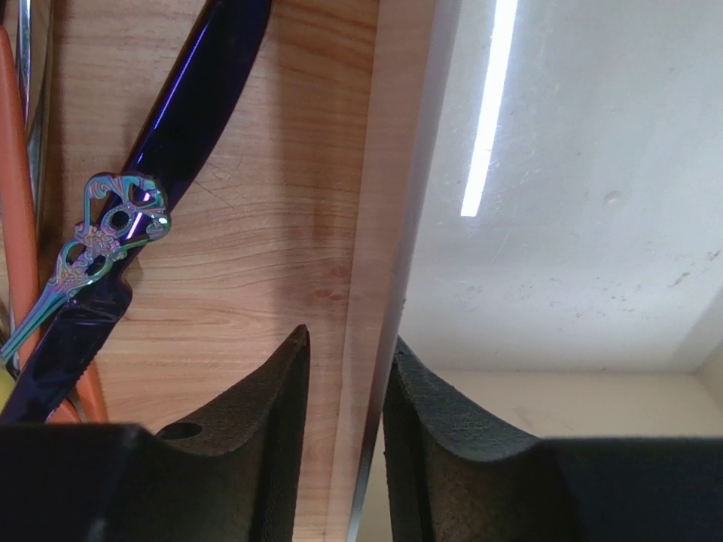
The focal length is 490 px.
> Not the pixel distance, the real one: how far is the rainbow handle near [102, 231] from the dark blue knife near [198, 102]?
1.6 inches
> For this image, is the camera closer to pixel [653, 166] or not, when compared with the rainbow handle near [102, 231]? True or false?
false
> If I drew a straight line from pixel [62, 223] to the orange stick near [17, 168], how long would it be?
1.3 inches
